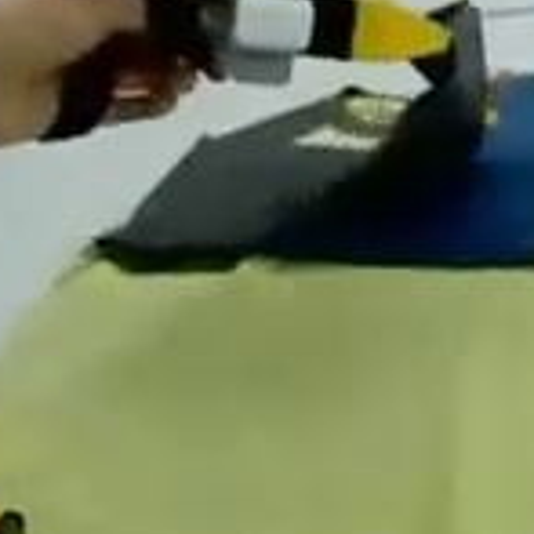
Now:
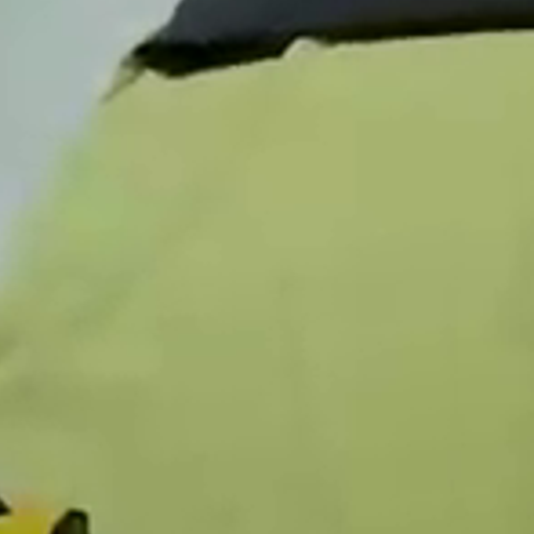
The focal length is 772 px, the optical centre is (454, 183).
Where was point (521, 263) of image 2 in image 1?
[422, 469]
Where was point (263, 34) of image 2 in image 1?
[214, 248]
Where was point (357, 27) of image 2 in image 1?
[297, 255]
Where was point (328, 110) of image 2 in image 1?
[263, 324]
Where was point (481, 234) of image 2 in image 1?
[390, 444]
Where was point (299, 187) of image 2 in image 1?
[236, 387]
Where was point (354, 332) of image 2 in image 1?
[277, 511]
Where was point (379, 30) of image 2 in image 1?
[316, 263]
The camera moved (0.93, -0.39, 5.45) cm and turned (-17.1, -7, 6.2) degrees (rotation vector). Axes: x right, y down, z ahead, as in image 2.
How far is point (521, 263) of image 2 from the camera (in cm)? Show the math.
Match in image 1: (422, 469)
Lens distortion: too large to triangulate
Estimated depth ≈ 22.5 cm
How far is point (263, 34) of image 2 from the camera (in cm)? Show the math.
Match in image 1: (214, 248)
Lens distortion: too large to triangulate
Estimated depth ≈ 37.2 cm
